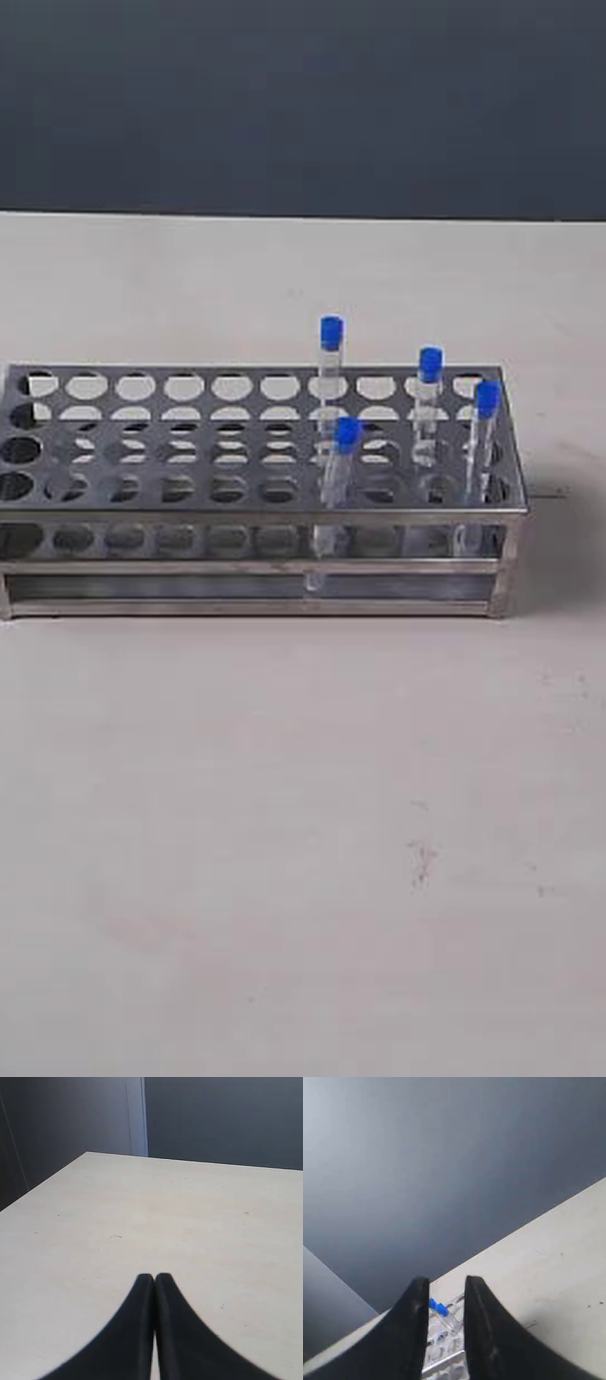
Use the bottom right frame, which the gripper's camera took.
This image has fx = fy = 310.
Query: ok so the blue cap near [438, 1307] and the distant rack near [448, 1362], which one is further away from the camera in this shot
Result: The blue cap is the farther one.
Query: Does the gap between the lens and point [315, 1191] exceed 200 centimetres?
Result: No.
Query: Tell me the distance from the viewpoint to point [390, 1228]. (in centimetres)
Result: The camera is 108 centimetres from point [390, 1228].
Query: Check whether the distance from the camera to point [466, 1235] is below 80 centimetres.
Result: No.
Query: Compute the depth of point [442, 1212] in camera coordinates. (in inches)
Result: Estimated at 40 inches.
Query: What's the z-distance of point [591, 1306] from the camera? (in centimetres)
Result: Estimated at 40 centimetres.
